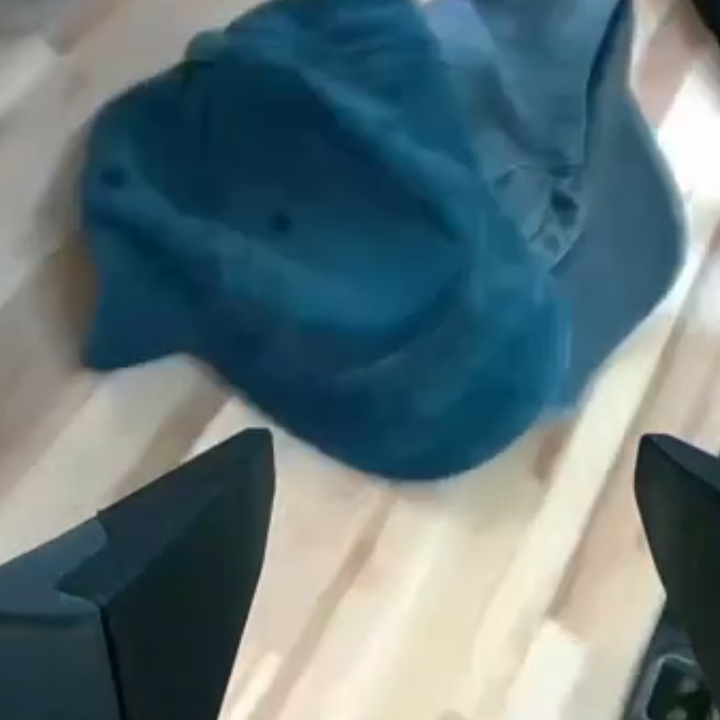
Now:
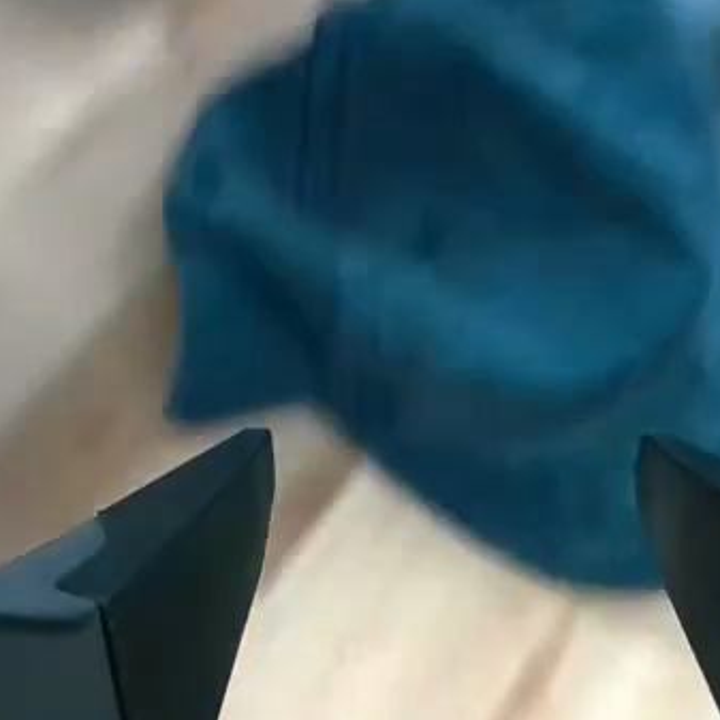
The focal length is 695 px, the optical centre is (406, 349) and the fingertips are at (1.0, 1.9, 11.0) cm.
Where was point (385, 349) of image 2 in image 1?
[253, 309]
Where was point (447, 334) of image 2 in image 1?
[297, 295]
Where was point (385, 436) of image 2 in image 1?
[251, 372]
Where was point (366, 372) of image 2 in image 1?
[238, 327]
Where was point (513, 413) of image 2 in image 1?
[342, 350]
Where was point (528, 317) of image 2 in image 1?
[353, 280]
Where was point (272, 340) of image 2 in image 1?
[167, 304]
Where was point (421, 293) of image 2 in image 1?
[277, 266]
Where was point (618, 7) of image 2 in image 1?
[410, 56]
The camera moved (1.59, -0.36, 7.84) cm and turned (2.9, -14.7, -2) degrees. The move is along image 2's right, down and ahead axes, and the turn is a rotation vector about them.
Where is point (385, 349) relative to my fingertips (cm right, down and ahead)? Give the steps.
Same point in image 1: (253, 309)
Lens distortion: small
With the camera's turn undone = (253, 309) rotated by (-2.9, 14.7, 2) degrees = (435, 343)
Shift in x = 435 - 385 = 50 px
Pixels from centre = 435 - 406 = 29 px
Depth = (focal length * move right - pixels from centre * move ahead) / shift = (695 * 1.59 - 29 * 7.84) / 50 = (1105.05 - 227.36) / 50 = 877.69 / 50 = 17.6 cm
Right of the camera = (x - centre x) * depth / focal length = (385 - 406) * 17.6 / 695 = -0.5 cm
Down from the camera = (y - centre y) * depth / focal length = (349 - 349) * 17.6 / 695 = 0.0 cm
From the fingertips = (right, down, depth) - fingertips = (-0.5, 0.0, 17.6) - (1.0, 1.9, 11.0) = (-1.5, -1.9, 6.6) cm
Between the fingers? no
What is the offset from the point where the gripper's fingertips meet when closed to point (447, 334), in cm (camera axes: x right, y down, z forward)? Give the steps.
Same point in image 1: (297, 295)
Lens distortion: small
With the camera's turn undone = (297, 295) rotated by (-2.9, 14.7, 2) degrees = (478, 330)
Shift in x = 478 - 447 = 31 px
Pixels from centre = 478 - 406 = 72 px
Depth = (focal length * move right - pixels from centre * move ahead) / shift = (695 * 1.59 - 72 * 7.84) / 31 = (1105.05 - 564.48) / 31 = 540.57 / 31 = 17.4 cm
Right of the camera = (x - centre x) * depth / focal length = (447 - 406) * 17.4 / 695 = 1.0 cm
Down from the camera = (y - centre y) * depth / focal length = (334 - 349) * 17.4 / 695 = -0.4 cm
From the fingertips = (right, down, depth) - fingertips = (1.0, -0.4, 17.4) - (1.0, 1.9, 11.0) = (0.0, -2.3, 6.4) cm
Between the fingers? no
